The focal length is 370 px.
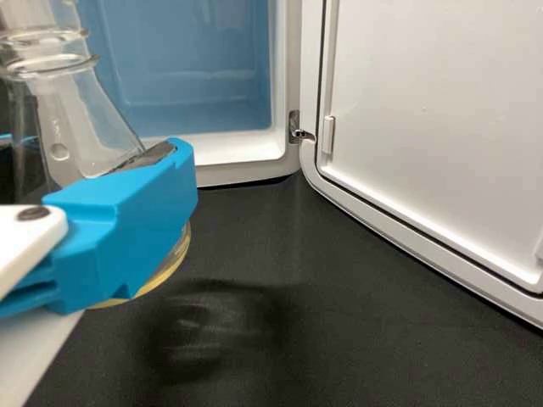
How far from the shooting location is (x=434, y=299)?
0.245 m

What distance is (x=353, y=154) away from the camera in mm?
309

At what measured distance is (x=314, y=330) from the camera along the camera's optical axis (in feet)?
0.756

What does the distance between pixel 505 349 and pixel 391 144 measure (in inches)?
5.72

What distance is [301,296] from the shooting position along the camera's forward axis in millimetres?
254

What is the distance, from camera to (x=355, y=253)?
0.941 feet

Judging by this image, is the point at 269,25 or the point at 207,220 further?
the point at 269,25

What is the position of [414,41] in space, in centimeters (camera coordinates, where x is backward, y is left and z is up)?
(-23.0, -9.0, 10.0)

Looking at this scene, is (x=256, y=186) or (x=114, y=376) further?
(x=256, y=186)

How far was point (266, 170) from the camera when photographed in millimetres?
388

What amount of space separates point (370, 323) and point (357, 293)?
0.082 feet

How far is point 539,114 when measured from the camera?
0.180 meters

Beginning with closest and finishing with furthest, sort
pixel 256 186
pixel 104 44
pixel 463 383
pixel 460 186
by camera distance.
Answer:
pixel 463 383, pixel 460 186, pixel 256 186, pixel 104 44

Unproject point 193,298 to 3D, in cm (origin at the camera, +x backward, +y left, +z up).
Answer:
(-26.0, 5.2, -6.6)

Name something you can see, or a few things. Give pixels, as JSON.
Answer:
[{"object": "flask", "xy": [81, 109]}]

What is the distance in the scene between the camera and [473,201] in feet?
0.730

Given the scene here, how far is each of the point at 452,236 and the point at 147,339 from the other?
205 millimetres

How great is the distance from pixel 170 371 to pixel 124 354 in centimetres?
3.3
